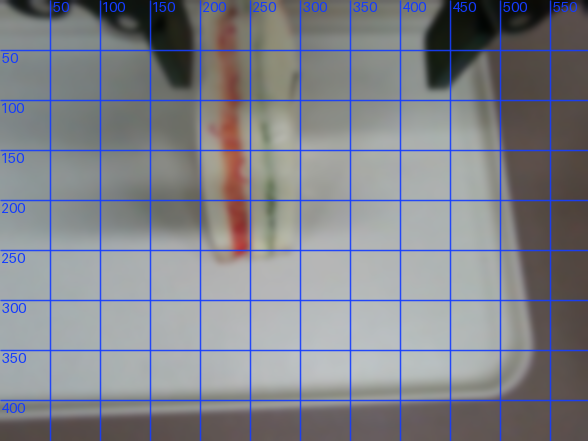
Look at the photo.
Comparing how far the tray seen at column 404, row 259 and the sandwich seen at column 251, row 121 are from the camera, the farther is the tray.
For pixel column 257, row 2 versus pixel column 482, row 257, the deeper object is pixel column 482, row 257.
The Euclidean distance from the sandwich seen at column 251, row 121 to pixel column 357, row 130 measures 104 millimeters.
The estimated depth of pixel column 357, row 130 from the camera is 282 millimeters.
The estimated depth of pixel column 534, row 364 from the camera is 264 millimeters.
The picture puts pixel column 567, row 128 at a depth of 299 millimeters.
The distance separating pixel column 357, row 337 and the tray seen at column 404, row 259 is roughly 58 millimeters.
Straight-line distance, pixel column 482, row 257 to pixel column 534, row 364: 72 millimeters.
